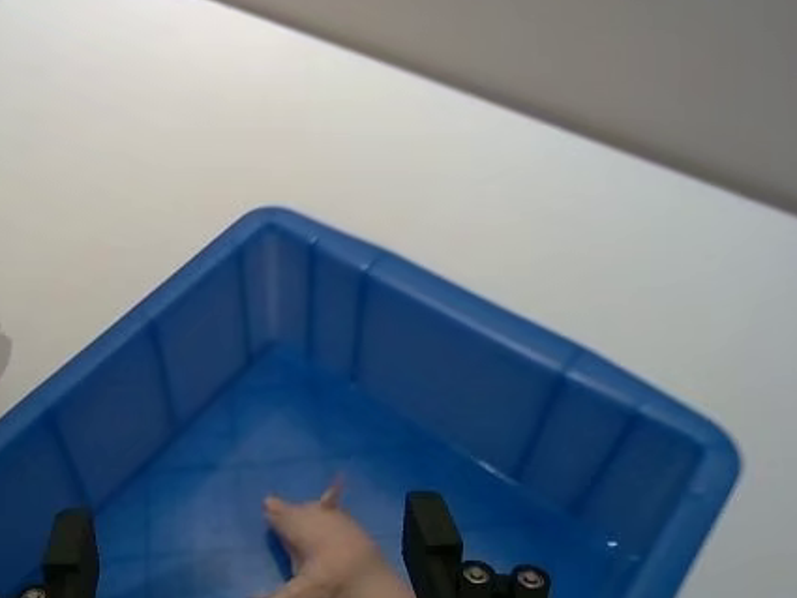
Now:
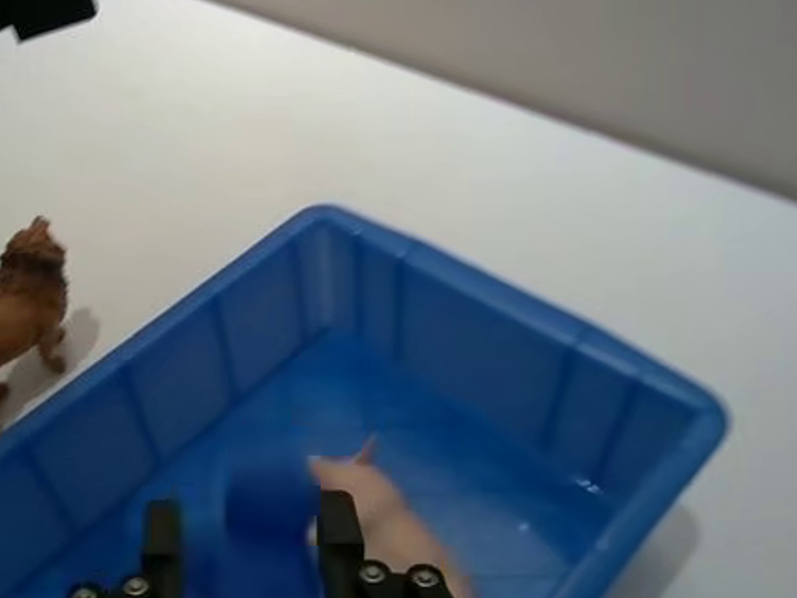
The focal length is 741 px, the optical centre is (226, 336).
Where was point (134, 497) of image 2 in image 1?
hidden
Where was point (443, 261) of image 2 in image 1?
[412, 274]
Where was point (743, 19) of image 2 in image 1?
[698, 2]
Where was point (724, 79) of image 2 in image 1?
[675, 65]
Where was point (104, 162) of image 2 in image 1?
[7, 148]
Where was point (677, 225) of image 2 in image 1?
[631, 220]
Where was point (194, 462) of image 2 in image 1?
[131, 506]
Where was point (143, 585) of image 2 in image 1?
on the gripper
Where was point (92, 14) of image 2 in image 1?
out of view
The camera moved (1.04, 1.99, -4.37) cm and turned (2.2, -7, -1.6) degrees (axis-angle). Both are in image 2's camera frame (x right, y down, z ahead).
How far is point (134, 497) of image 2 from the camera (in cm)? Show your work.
Same point in image 1: hidden, so can't triangulate
Depth by eye ≈ 31.5 cm
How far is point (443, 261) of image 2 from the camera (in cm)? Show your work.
Same point in image 1: (412, 274)
Lens distortion: small
Without the rotation = (412, 274) rotated by (-2.2, 7, 1.6) degrees = (513, 307)
Shift in x = 513 - 443 = 70 px
Pixels from centre = 513 - 226 = 287 px
Depth = (focal length × move right - pixels from centre × move ahead) / shift = (741 × 1.04 - 287 × (-4.37)) / 70 = (770.64 - (-1254.19)) / 70 = 2024.83 / 70 = 28.9 cm
